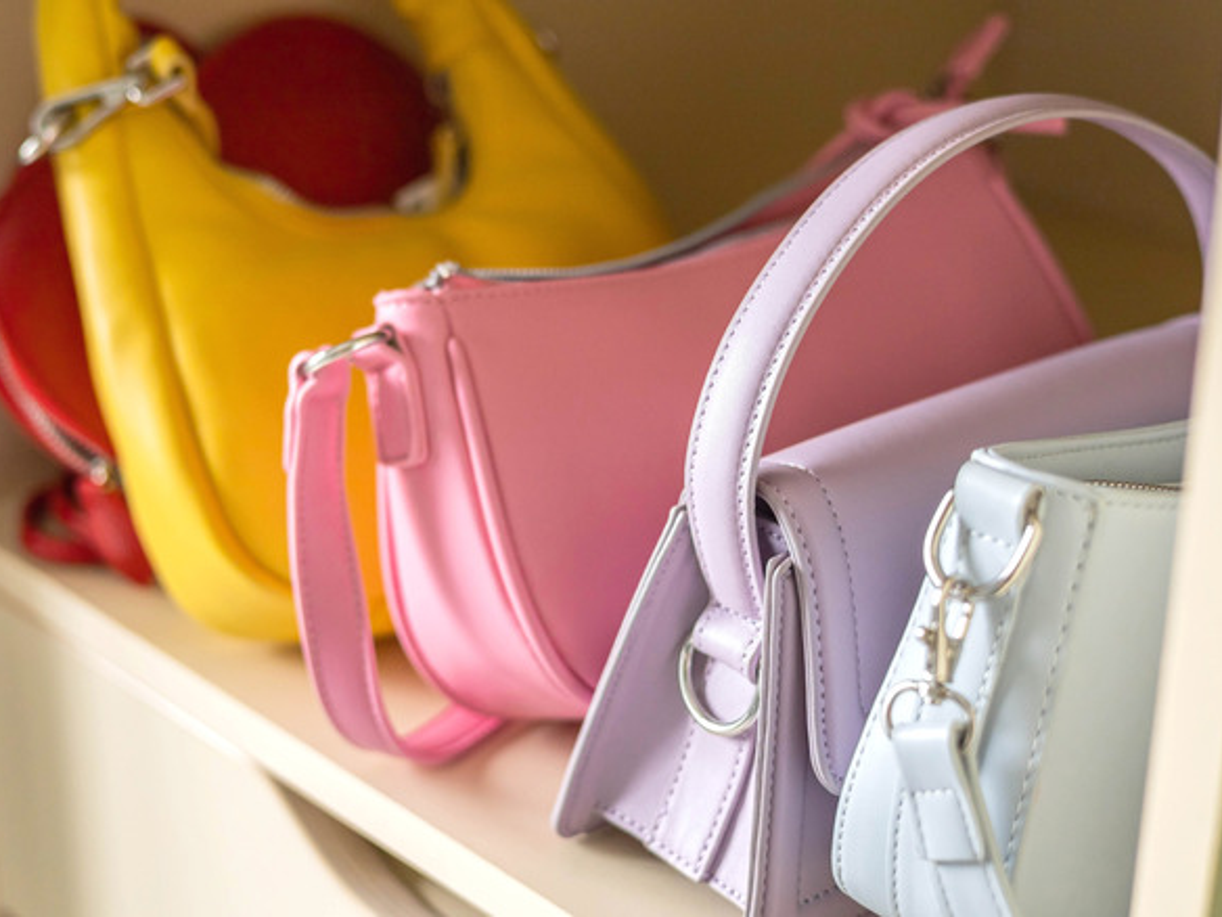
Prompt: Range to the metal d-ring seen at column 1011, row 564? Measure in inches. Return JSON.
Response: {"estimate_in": 17.6}

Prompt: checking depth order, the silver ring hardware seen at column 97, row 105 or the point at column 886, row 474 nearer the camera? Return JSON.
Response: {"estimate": "point at column 886, row 474"}

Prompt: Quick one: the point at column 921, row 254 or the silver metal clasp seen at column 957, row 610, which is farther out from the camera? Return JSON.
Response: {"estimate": "point at column 921, row 254"}

